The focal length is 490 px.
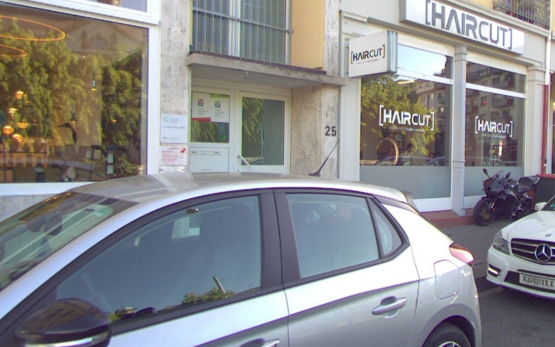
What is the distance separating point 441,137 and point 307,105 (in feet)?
11.3

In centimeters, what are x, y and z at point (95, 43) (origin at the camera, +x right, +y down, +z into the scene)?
(-316, -221, 913)

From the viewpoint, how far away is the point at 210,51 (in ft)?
24.4

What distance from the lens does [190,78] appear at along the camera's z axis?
6.46 meters

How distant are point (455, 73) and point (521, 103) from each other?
3.03 meters

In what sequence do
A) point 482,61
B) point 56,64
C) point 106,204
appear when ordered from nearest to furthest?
point 106,204 < point 482,61 < point 56,64

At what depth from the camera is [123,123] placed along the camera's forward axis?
25.7 feet

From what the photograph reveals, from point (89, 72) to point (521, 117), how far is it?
381 inches

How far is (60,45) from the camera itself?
1119 cm

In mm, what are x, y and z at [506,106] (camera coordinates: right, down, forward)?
(5585, -1574, 11308)

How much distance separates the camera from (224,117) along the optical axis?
25.4 feet

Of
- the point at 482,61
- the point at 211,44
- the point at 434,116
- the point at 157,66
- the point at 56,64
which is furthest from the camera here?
the point at 56,64

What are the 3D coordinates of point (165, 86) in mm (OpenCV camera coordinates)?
(-1368, -1041, 6308)

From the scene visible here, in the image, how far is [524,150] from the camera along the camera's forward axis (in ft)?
37.6

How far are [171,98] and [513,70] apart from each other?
8.56 m

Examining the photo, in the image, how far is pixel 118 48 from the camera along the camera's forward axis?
26.1 ft

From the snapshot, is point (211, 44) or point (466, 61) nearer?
point (211, 44)

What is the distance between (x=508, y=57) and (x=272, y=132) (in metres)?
6.06

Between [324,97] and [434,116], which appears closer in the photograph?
[324,97]

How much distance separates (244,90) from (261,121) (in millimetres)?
1444

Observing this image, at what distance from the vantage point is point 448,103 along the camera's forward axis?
9842 mm

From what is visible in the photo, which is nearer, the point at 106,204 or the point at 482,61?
the point at 106,204

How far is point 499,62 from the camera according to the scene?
1057 centimetres
